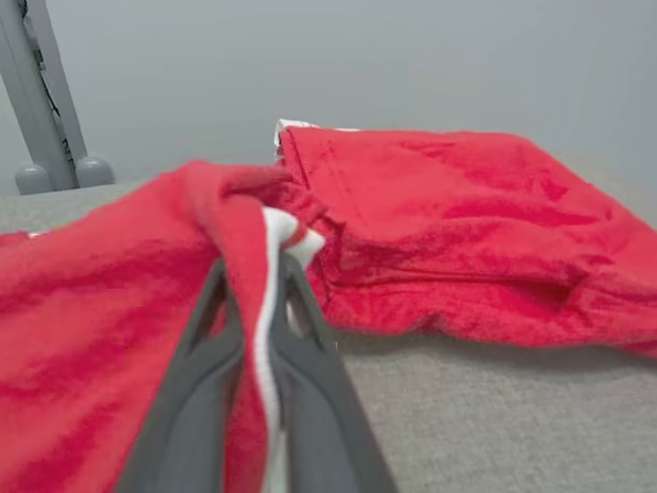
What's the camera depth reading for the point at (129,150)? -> 58.9 centimeters
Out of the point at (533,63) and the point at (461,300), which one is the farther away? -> the point at (533,63)
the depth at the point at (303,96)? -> 59.6 centimeters
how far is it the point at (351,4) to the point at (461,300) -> 43.5 centimeters
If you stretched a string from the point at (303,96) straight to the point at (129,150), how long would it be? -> 20.6 centimeters
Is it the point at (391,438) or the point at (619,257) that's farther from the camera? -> the point at (619,257)
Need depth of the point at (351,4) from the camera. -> 55.0 centimeters
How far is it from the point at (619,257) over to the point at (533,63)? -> 47.1 centimeters
